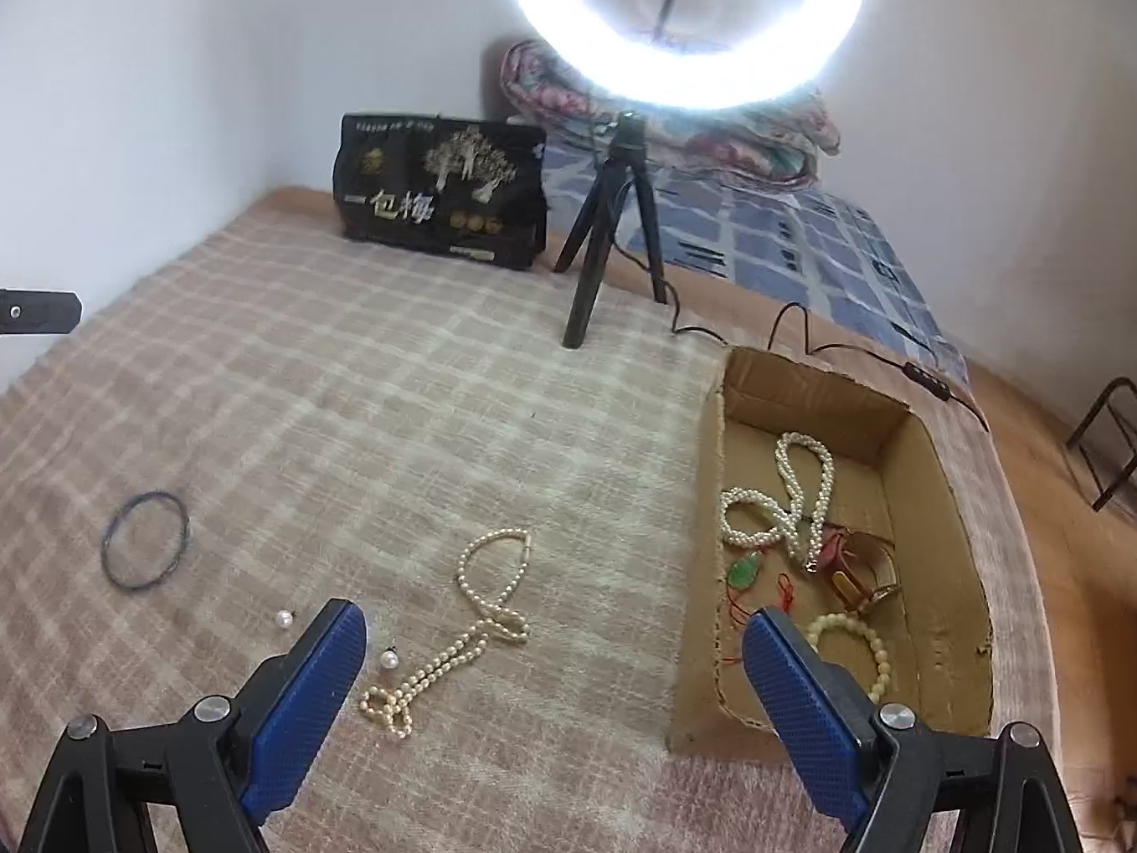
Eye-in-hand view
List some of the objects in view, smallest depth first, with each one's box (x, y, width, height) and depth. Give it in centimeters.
1. pearl necklace: [358, 528, 173, 211], 20.3 cm
2. pearl necklace: [806, 613, 85, 92], 24.8 cm
3. green jade pendant: [726, 552, 36, 40], 27.2 cm
4. brown leather bracelet: [818, 529, 82, 86], 28.6 cm
5. pearl necklace: [719, 432, 116, 141], 28.9 cm
6. cardboard box: [668, 348, 324, 413], 32.9 cm
7. black package bag: [333, 115, 214, 154], 45.5 cm
8. folded floral blanket: [501, 39, 339, 153], 87.2 cm

